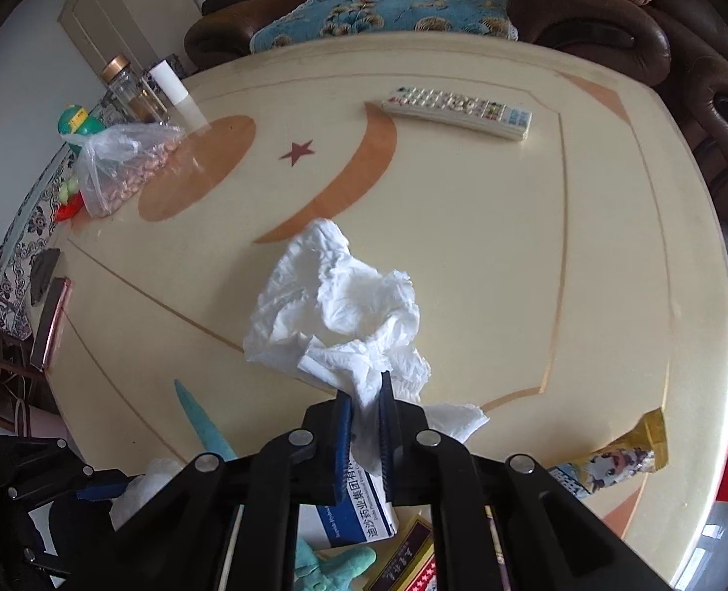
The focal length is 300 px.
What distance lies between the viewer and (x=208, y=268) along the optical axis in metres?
0.24

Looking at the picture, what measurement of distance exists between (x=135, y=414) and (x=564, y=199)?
409 millimetres

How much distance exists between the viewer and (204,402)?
19.2 centimetres

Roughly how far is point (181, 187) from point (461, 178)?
0.33 m

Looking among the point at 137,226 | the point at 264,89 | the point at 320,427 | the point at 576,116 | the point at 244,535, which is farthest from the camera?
the point at 264,89

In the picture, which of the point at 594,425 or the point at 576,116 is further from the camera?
the point at 576,116

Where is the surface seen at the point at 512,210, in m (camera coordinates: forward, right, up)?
(0.198, 0.109, 0.063)

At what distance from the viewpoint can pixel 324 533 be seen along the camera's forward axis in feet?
0.40

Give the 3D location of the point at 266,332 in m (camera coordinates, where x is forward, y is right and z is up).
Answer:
(0.143, -0.048, -0.018)

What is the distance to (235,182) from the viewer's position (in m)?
0.28

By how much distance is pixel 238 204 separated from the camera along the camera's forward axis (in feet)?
0.87

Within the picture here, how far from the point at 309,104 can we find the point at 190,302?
273 mm

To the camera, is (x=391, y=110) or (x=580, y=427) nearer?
(x=580, y=427)

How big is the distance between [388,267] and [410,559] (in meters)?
0.18

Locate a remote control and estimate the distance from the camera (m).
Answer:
[459,112], 0.230 m

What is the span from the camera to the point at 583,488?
0.313 feet

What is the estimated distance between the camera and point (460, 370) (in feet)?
0.54

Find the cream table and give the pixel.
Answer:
(491, 248)

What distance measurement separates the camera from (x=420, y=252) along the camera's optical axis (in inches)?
7.90
